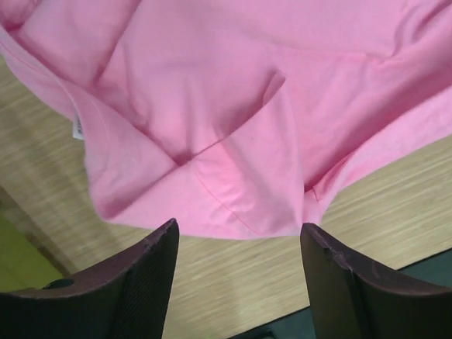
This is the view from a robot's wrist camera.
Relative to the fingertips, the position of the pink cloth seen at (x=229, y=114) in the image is higher.
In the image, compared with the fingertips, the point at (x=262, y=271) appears lower.
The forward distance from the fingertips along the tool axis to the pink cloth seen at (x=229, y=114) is 15.2 centimeters.
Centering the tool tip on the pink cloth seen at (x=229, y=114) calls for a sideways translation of 1.3 centimeters left.
